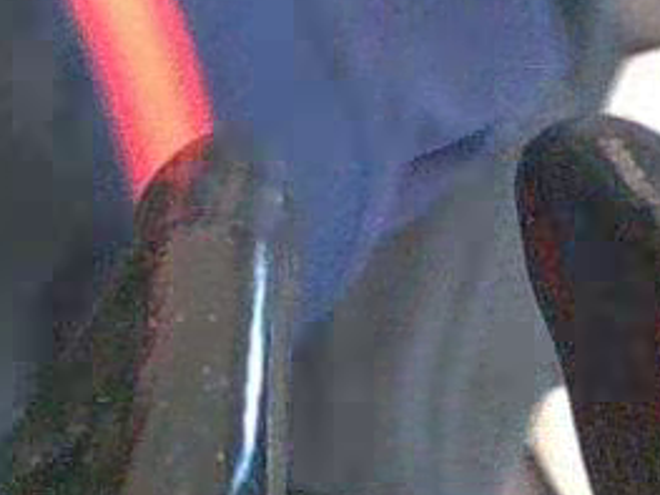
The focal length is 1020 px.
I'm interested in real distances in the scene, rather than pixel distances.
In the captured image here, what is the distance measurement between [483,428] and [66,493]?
185mm

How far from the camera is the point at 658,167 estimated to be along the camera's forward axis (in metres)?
0.083

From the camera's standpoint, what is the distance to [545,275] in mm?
99

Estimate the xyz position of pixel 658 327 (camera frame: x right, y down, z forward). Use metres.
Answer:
(0.022, 0.005, 0.071)

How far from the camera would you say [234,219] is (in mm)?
76

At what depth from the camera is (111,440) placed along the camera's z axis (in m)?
0.061

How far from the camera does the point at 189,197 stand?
79mm

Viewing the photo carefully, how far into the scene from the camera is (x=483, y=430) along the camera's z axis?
236 mm

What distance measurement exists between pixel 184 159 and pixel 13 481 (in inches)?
1.39

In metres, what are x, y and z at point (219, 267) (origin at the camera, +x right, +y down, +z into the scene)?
(-0.008, 0.001, 0.071)

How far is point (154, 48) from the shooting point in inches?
5.05

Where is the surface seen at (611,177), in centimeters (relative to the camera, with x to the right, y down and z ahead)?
(2.2, -0.6, 8.4)

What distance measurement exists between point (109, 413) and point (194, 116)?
0.244ft

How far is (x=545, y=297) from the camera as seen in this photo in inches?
3.97

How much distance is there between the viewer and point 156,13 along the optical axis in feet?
0.432
